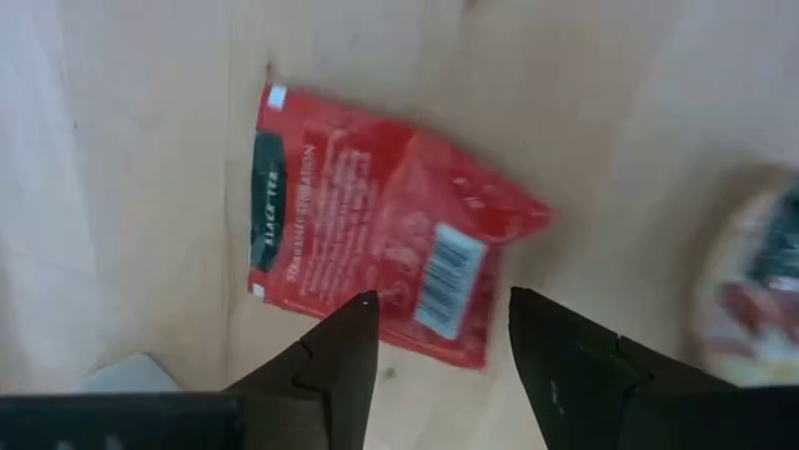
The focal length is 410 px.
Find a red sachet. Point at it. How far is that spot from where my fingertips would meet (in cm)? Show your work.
Where the fingertips would meet: pixel (440, 299), depth ~ 11.0 cm
Red sachet: pixel (380, 244), depth ~ 10.6 cm
Forward = object depth - fingertip depth = 10.6 - 11.0 = -0.4 cm
Right of the fingertips ~ -1.6 cm
Down from the fingertips ~ -1.5 cm
Total distance = sqrt(forward**2 + right**2 + down**2) = sqrt((-0.4)**2 + (-1.6)**2 + (-1.5)**2) = 2.2 cm
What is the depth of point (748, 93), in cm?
8.0
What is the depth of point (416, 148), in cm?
9.3
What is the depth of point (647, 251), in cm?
9.8
